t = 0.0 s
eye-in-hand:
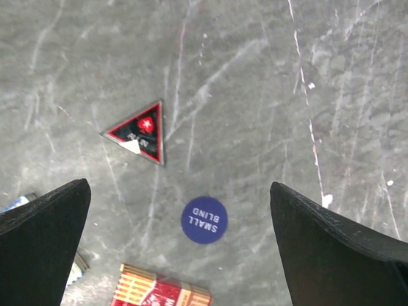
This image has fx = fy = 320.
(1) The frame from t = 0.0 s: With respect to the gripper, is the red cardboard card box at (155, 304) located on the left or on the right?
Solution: Left, I think.
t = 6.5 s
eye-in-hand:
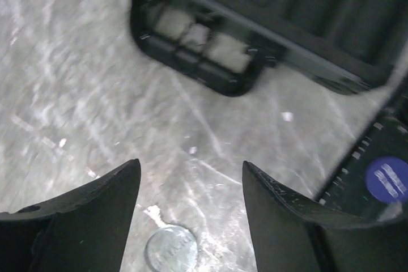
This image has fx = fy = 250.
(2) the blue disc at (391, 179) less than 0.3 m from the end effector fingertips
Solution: yep
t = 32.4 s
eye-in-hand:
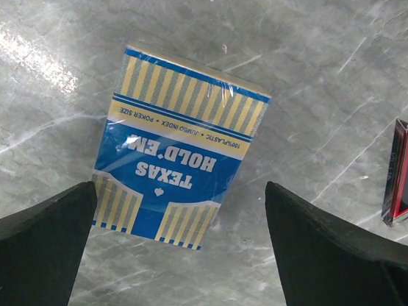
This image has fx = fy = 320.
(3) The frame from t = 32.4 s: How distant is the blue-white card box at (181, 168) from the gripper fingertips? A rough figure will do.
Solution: That's about 0.01 m.
